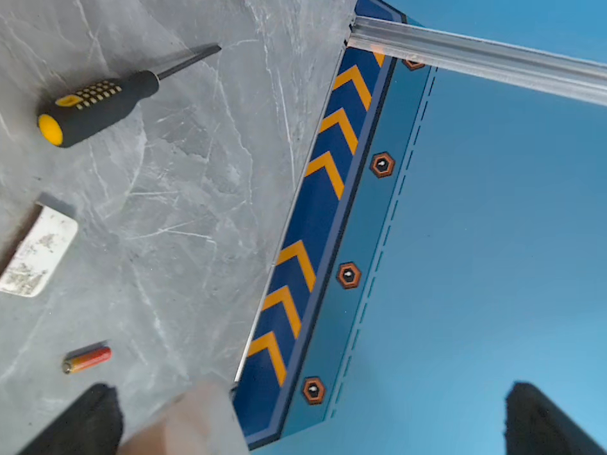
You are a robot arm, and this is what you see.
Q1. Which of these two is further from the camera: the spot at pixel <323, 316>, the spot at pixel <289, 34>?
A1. spot at pixel <323, 316>

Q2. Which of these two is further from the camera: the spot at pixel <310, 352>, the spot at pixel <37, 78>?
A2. spot at pixel <310, 352>

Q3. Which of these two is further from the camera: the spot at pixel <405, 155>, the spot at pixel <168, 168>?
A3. spot at pixel <405, 155>

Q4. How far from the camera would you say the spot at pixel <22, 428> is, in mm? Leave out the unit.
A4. 358

